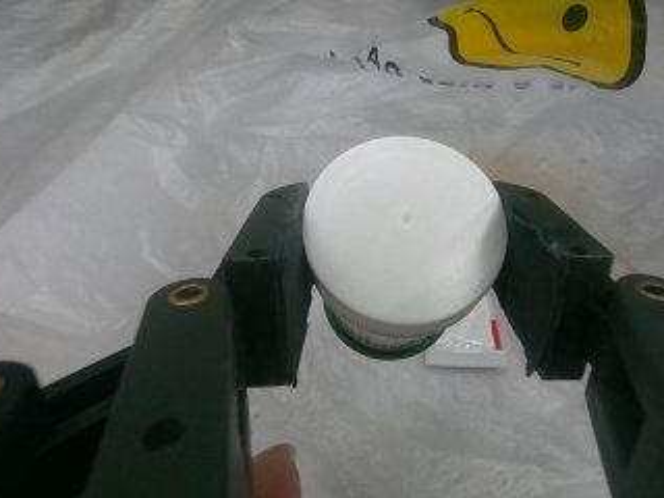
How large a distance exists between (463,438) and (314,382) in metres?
0.063

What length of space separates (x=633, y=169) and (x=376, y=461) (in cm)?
23.6

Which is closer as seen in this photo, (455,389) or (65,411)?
(65,411)

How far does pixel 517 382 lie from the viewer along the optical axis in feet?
0.594

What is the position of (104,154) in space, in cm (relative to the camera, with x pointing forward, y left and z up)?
(29.0, 13.8, 5.8)

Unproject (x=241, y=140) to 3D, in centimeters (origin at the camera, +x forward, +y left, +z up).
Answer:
(28.5, 5.5, 6.7)

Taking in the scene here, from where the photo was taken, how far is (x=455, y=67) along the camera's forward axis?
288 mm

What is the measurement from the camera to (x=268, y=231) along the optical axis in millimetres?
77

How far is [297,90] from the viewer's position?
0.999ft

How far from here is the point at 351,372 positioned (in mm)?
189

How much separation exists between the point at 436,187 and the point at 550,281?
27 mm

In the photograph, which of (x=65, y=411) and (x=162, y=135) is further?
(x=162, y=135)

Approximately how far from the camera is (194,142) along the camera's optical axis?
28.6 centimetres

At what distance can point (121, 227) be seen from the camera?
0.249 meters

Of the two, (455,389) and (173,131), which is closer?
(455,389)

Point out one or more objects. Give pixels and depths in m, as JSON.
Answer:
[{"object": "plastic bag", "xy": [146, 125], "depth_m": 0.304}, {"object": "white-capped jar", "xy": [407, 243], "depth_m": 0.076}]

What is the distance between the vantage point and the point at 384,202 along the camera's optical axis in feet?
0.263

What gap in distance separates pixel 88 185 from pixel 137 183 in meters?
0.028
